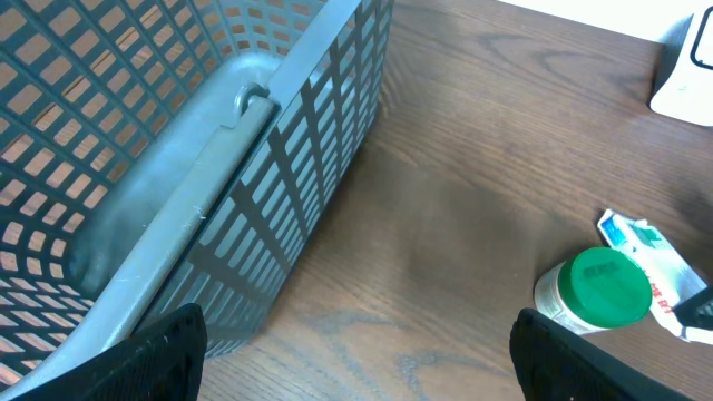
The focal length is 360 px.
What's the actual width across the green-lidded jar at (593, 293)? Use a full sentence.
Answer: Side to side, the width of the green-lidded jar at (593, 293) is about 2.6 inches.
